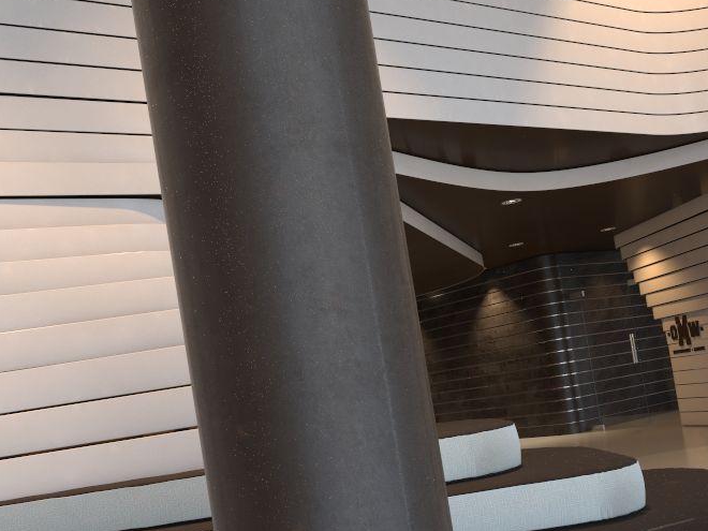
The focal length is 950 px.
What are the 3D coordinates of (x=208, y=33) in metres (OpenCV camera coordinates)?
(-0.21, -0.33, 1.40)

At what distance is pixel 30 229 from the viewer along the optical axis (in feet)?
15.1

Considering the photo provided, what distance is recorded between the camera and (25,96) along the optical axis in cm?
495

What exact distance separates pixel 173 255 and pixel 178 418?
255 cm

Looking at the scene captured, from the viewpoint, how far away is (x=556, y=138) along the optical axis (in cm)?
788

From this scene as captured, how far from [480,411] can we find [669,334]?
376 cm

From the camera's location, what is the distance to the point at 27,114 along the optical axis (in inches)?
193

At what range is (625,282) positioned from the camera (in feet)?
44.2

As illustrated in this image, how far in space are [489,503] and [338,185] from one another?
201 cm

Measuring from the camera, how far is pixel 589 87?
7903 mm

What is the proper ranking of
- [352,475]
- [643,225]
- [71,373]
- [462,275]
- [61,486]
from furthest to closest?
[462,275], [643,225], [71,373], [61,486], [352,475]

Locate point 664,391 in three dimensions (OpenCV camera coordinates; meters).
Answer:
(4.26, 1.73, 12.99)

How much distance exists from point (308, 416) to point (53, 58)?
4.22 m

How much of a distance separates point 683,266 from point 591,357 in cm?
263

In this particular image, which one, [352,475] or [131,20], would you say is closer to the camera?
[352,475]

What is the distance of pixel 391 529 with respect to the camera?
1.32m

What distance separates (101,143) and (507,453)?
2860 millimetres

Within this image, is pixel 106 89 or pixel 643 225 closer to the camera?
pixel 106 89

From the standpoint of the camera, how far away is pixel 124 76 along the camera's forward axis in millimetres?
5286

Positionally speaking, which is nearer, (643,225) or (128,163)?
(128,163)

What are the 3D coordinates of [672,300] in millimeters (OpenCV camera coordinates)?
(4075, 465, 12271)

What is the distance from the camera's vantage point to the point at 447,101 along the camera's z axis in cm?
682

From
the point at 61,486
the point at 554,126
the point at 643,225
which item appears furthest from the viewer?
the point at 643,225
